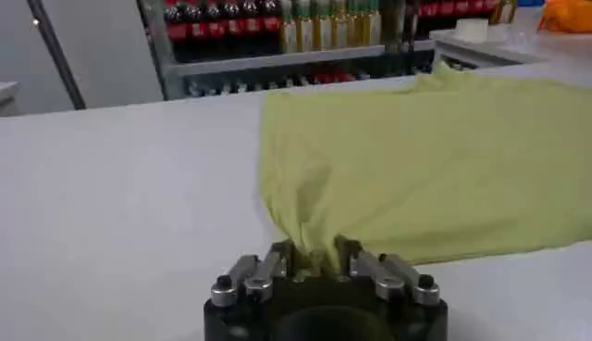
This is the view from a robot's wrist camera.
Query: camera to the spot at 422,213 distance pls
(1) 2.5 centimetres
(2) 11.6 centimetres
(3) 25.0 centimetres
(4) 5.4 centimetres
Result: 3
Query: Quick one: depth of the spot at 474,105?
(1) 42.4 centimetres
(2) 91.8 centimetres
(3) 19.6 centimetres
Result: 1
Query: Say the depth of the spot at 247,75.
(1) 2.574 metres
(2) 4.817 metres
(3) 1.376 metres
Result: 3
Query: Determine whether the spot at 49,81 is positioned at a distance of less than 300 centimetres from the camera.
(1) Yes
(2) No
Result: 1
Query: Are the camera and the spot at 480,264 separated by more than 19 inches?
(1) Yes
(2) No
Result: 2
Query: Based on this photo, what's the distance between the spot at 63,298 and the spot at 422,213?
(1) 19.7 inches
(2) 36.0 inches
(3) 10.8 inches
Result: 3
